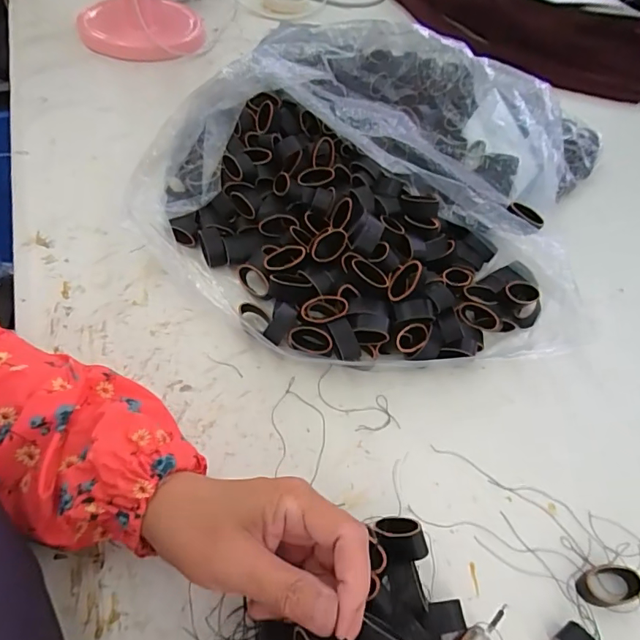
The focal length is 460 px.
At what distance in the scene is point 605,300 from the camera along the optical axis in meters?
0.479

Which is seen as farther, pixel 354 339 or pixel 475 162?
pixel 475 162

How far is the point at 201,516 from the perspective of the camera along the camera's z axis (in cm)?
24.8

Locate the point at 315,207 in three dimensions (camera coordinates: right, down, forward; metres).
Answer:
(-0.004, -0.116, 0.468)

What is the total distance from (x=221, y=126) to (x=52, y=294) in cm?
23.5

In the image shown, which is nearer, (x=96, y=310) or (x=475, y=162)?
(x=96, y=310)

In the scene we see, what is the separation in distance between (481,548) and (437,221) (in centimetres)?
28.6

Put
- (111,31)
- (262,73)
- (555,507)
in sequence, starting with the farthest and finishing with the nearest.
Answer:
1. (111,31)
2. (262,73)
3. (555,507)

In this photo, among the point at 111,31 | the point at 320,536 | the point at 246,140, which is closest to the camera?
the point at 320,536

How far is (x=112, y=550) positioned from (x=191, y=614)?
0.069 metres

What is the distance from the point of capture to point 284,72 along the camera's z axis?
1.530ft

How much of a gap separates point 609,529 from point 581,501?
25 mm

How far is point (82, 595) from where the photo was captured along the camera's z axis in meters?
0.304

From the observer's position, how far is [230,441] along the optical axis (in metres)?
0.374

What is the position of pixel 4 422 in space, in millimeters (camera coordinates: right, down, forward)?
(-194, 63, 294)

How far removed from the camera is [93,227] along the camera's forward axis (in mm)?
491

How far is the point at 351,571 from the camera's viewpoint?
0.224 meters

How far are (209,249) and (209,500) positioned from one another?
0.279 meters

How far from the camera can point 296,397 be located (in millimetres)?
398

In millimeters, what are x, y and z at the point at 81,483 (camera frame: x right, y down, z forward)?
(-133, 91, 267)

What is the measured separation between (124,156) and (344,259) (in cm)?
31.9

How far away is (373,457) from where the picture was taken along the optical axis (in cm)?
37.3

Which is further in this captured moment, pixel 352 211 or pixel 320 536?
pixel 352 211
